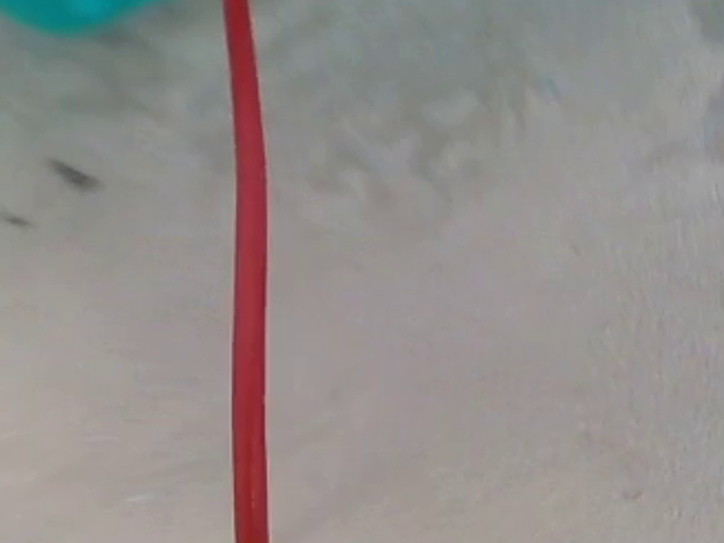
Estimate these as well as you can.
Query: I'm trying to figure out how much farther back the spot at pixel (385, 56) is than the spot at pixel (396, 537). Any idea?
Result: 2.7cm
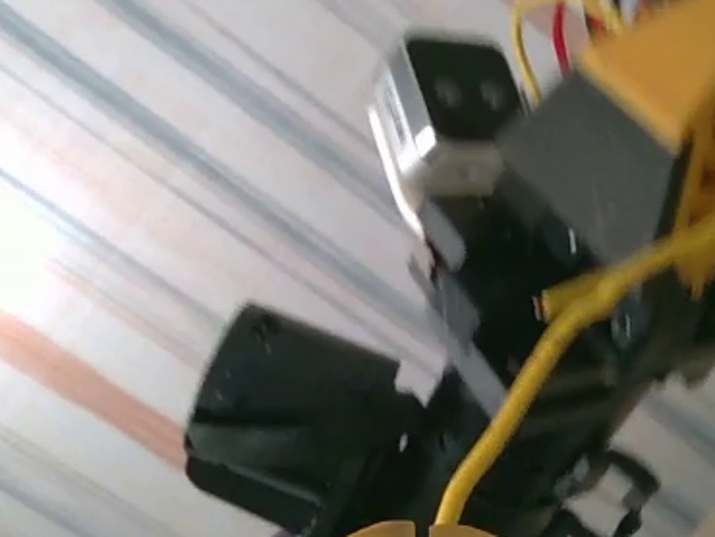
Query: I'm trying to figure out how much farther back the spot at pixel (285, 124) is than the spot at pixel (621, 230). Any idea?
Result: 52.5cm
